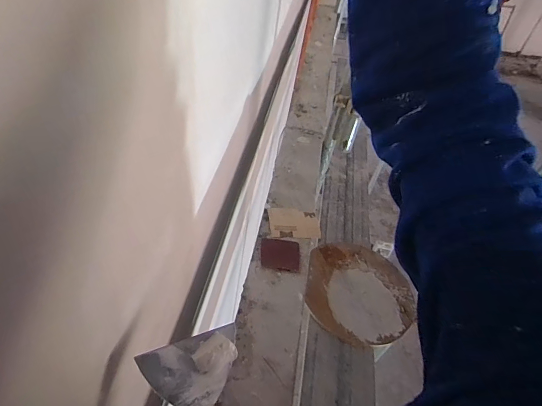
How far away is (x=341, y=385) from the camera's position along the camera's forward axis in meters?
1.450

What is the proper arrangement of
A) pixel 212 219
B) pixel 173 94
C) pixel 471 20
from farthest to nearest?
pixel 212 219, pixel 173 94, pixel 471 20

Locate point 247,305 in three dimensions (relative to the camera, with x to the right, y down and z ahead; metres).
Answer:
(-0.054, 0.233, 0.809)

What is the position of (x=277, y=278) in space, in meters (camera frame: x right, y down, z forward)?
(0.015, 0.184, 0.869)

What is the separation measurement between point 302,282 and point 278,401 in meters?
0.270

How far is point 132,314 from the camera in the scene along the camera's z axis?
18.45 inches

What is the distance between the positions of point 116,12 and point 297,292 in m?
0.699

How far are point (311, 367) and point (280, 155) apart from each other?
2.915 ft

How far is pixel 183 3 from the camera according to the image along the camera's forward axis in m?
0.413

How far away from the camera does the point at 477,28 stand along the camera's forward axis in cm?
22.7

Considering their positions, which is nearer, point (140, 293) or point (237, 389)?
point (140, 293)

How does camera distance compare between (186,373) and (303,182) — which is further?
(303,182)

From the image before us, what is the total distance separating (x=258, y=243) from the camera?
0.935m

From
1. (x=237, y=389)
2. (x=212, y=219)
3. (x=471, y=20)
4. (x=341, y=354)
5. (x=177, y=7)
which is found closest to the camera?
(x=471, y=20)

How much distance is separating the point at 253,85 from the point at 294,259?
1.791 feet

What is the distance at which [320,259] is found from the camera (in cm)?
182.3

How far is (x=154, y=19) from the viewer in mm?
347

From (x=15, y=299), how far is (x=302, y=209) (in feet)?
2.915

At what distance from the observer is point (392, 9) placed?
0.770ft

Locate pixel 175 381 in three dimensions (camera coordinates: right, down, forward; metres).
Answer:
(-0.121, 0.226, 0.441)

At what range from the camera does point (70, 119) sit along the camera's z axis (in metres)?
0.260

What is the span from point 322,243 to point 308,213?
0.887m

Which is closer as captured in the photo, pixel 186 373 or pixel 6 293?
pixel 6 293
